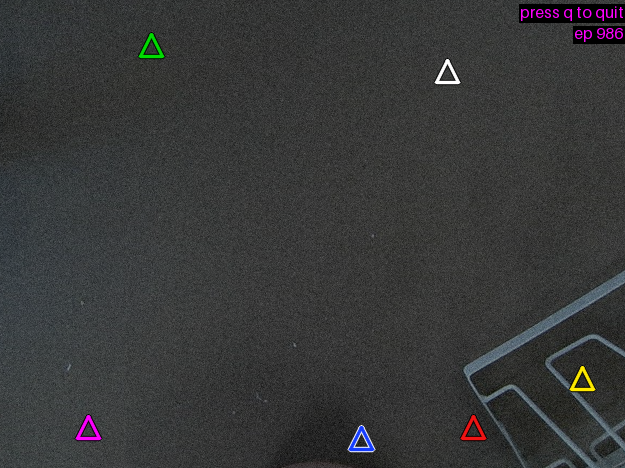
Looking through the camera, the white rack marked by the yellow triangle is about 0.402 metres away.
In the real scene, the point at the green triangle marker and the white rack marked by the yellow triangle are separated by 0.428 metres, point to point.
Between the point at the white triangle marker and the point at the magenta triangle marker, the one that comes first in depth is the point at the white triangle marker.
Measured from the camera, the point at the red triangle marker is 0.414 metres away.
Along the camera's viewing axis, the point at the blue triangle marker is 0.422 metres out.
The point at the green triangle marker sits 0.382 metres from the camera.
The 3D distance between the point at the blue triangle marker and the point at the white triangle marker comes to 0.303 metres.
